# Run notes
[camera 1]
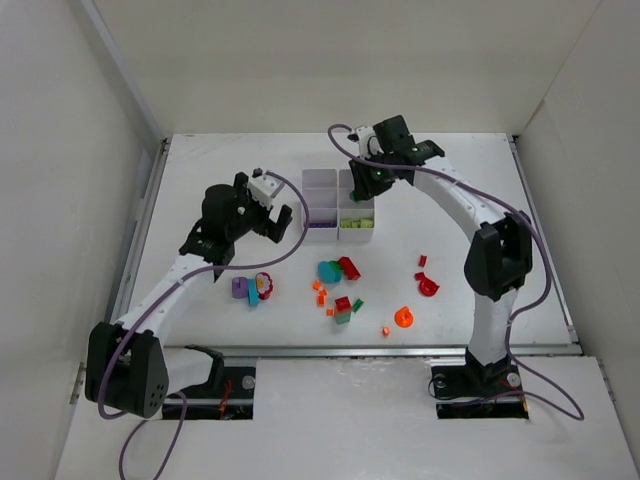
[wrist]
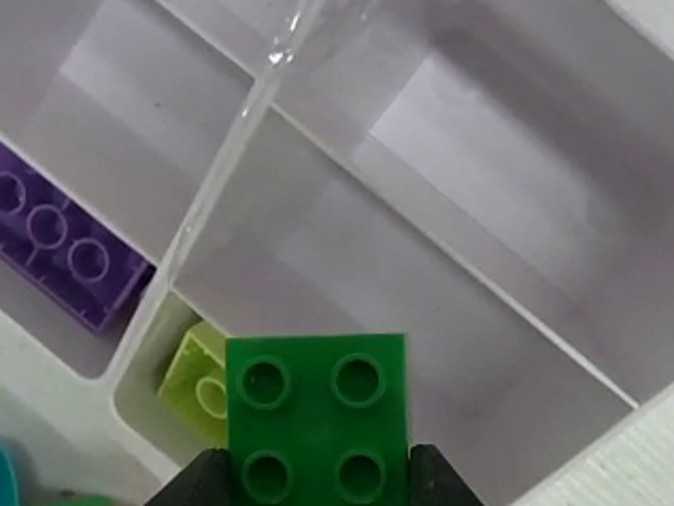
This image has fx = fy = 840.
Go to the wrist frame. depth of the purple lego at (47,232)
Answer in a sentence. The purple lego at (47,232) appears at a camera distance of 26cm.
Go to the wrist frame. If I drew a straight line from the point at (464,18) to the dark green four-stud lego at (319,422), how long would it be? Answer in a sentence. The direct distance between the point at (464,18) and the dark green four-stud lego at (319,422) works out to 15cm.
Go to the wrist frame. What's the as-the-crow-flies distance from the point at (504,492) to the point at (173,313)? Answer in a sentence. Between the point at (504,492) and the point at (173,313), the distance is 9cm.
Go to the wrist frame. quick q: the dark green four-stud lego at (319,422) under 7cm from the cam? No.
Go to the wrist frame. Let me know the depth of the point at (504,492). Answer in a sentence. In camera coordinates, the point at (504,492) has a depth of 19cm.
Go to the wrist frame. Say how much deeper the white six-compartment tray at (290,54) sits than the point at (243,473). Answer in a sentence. Along the optical axis, the white six-compartment tray at (290,54) is offset behind the point at (243,473) by 2cm.
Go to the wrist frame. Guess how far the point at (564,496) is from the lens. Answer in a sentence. The point at (564,496) has a depth from the camera of 27cm.
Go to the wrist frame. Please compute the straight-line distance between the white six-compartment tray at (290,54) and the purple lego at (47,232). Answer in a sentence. The purple lego at (47,232) lies at a distance from the white six-compartment tray at (290,54) of about 13cm.
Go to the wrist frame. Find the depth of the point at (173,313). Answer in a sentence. The distance between the lens and the point at (173,313) is 21cm.
